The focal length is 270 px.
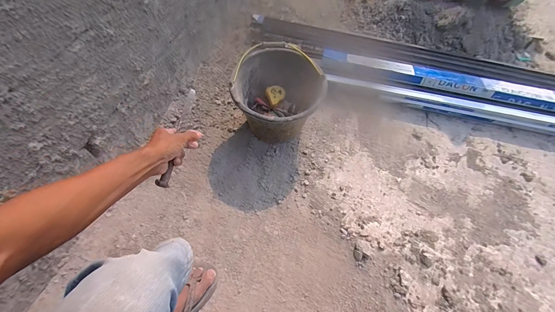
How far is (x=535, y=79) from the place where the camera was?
3.368ft

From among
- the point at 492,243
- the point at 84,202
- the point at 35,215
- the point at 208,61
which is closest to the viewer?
the point at 35,215

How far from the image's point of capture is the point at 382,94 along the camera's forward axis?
974mm

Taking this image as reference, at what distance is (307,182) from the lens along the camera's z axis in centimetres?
87.3

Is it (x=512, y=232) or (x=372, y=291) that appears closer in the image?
(x=372, y=291)

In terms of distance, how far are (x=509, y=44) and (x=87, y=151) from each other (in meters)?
1.674

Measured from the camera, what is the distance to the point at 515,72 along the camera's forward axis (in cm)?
106.8

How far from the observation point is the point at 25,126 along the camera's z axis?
1.728 ft

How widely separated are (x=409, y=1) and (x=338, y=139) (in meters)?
0.823

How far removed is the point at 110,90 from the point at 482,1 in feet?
5.604

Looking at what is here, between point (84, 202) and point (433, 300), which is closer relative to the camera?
point (84, 202)

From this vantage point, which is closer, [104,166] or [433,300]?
[104,166]

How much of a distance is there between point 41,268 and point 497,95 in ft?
4.881

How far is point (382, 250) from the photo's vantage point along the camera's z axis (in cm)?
76.4

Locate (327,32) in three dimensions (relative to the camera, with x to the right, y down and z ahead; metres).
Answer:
(0.210, -0.521, 1.126)

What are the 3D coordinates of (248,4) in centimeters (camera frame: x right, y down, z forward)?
(-14.1, -73.5, 129.1)

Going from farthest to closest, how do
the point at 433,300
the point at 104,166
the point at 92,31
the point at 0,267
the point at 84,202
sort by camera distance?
1. the point at 433,300
2. the point at 92,31
3. the point at 104,166
4. the point at 84,202
5. the point at 0,267

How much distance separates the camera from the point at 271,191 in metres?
0.851

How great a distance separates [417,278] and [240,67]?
79.6 centimetres

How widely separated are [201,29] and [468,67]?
104.9 centimetres

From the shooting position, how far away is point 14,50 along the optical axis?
1.539ft

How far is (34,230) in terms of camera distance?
31.1 centimetres

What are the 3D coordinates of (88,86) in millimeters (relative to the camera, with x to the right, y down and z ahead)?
(-450, -165, 637)
